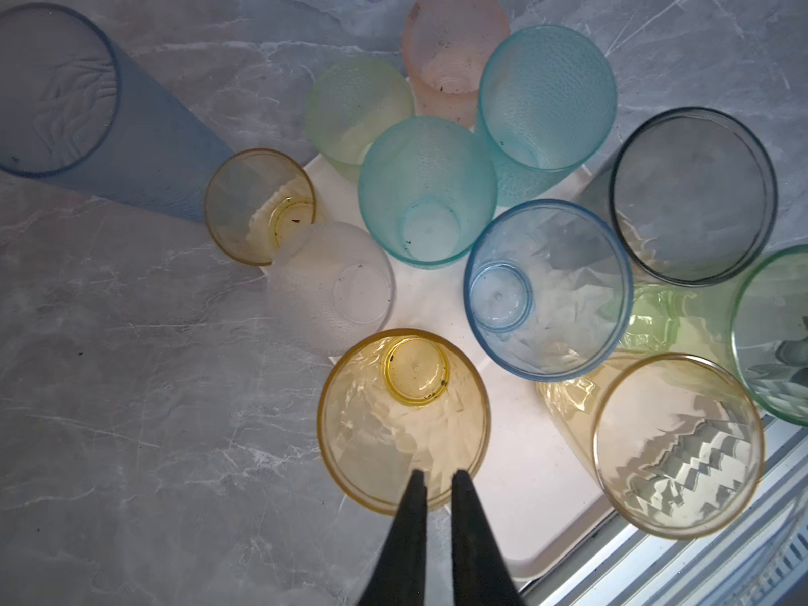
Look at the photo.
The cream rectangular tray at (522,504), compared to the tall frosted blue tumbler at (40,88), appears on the right side in the image.
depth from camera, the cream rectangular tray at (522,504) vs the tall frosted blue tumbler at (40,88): farther
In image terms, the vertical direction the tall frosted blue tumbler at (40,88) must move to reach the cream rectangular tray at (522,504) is down.
